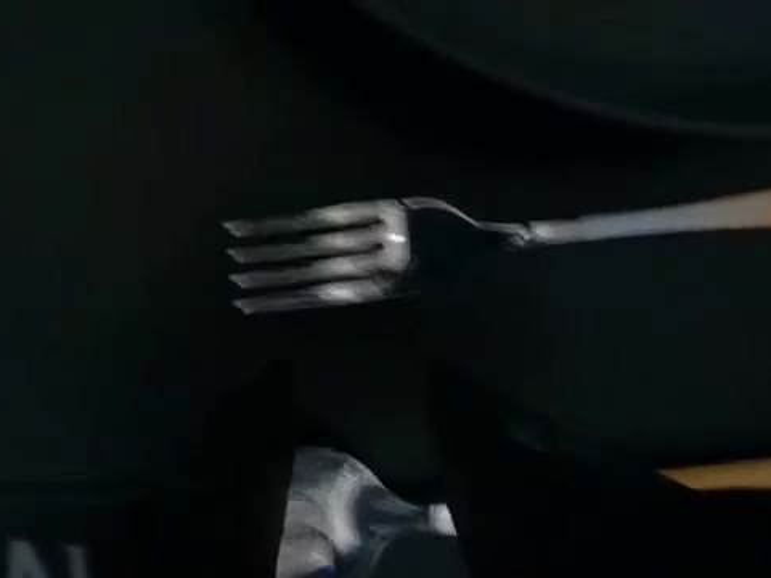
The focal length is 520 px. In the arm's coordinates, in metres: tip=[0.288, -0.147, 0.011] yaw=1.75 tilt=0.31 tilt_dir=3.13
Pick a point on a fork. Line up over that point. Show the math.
Fork: pixel (318, 256)
Going straight down, the gripper lands at: (361, 371)
Offset right in the image ≈ -0.010 m
Offset up in the image ≈ 0.027 m
Image right, in the arm's axes = (cos(yaw), sin(yaw)) = (cos(1.75), sin(1.75)) = (-0.178, 0.984)
Image up, in the arm's axes = (-sin(yaw), cos(yaw)) = (-0.984, -0.178)
Move = offset right × image right + offset up × image up = -0.010 × (-0.178, 0.984) + 0.027 × (-0.984, -0.178) = (-0.025, -0.015) m
New position = tip + move = (0.288, -0.147) + (-0.025, -0.015) = (0.263, -0.162) m
Length of the move = √((-0.025)² + (-0.015)²) = 0.029 m
Lined up to begin with (within 0.02 m)? 0.029 ≥ 0.02, so no
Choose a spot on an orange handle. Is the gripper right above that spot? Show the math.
Orange handle: pixel (752, 471)
Going straight down, the gripper lands at: (361, 371)
Offset right in the image ≈ 0.101 m
Offset up in the image ≈ -0.028 m
Image right, in the arm's axes = (cos(yaw), sin(yaw)) = (cos(1.75), sin(1.75)) = (-0.178, 0.984)
Image up, in the arm's axes = (-sin(yaw), cos(yaw)) = (-0.984, -0.178)
Move = offset right × image right + offset up × image up = 0.101 × (-0.178, 0.984) + (-0.028) × (-0.984, -0.178) = (0.010, 0.104) m
New position = tip + move = (0.288, -0.147) + (0.010, 0.104) = (0.298, -0.043) m
Length of the move = √(0.010² + 0.104²) = 0.104 m
Lined up (within 0.02 m)? 0.104 ≥ 0.02, so no
